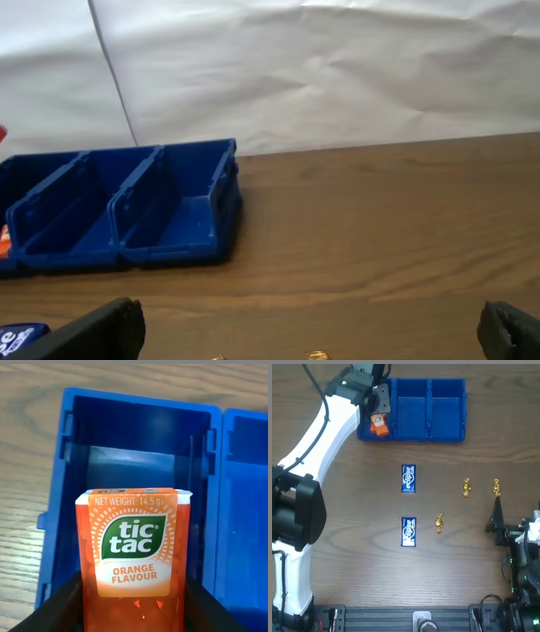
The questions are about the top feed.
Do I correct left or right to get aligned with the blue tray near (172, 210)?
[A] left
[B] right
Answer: [A] left
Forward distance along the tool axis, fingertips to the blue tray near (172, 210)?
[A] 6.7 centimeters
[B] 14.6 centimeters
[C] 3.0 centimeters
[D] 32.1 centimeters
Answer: [D] 32.1 centimeters
